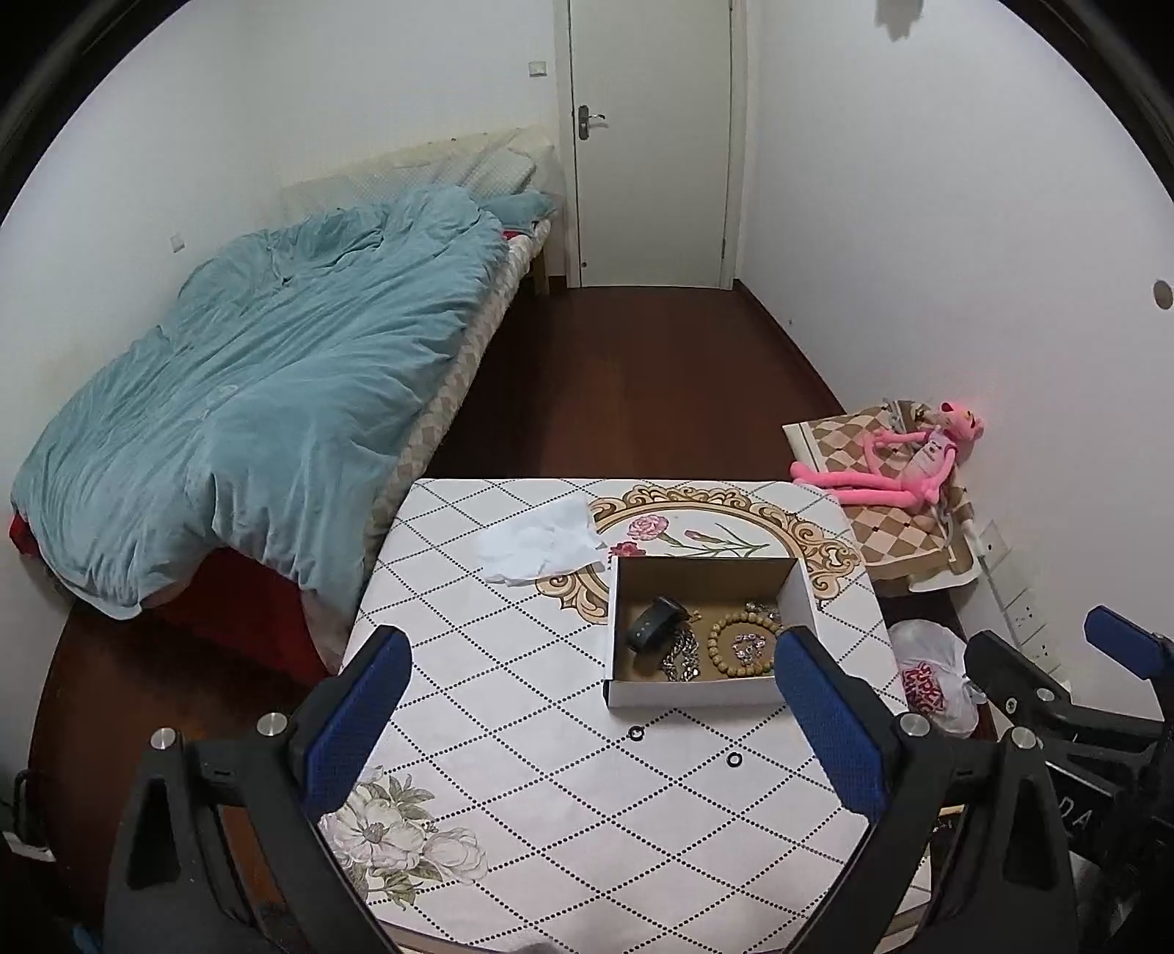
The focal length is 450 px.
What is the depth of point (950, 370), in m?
0.75
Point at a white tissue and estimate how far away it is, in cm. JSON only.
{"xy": [552, 538], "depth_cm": 48.6}
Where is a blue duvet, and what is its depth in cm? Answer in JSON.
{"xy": [254, 422], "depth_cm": 40.9}
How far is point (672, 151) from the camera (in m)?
1.71
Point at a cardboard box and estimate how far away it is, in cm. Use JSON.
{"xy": [715, 588], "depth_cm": 41.5}
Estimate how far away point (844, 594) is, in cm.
42.7
